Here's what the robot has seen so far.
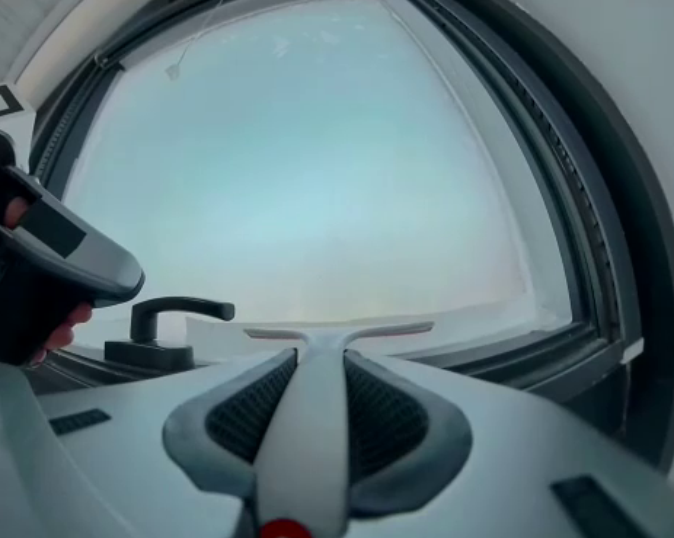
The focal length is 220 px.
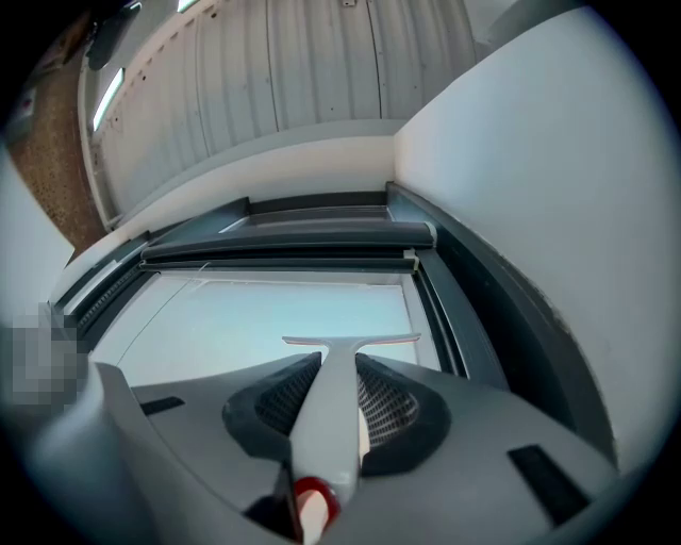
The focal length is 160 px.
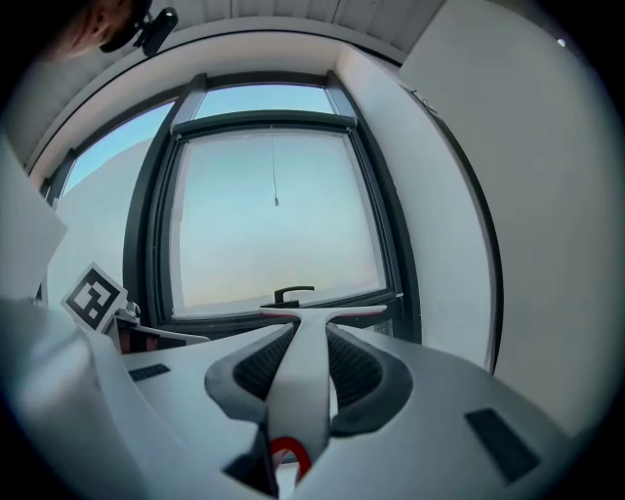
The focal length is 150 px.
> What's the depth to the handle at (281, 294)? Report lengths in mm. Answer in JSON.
{"value_mm": 436}
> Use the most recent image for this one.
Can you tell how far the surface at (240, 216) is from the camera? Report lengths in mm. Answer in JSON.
{"value_mm": 484}
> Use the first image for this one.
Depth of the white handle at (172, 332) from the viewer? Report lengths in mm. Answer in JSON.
{"value_mm": 183}
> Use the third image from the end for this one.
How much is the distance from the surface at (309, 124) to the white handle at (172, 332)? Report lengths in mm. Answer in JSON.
{"value_mm": 275}
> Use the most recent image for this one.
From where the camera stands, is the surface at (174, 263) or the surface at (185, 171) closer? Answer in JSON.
{"value": "surface at (174, 263)"}
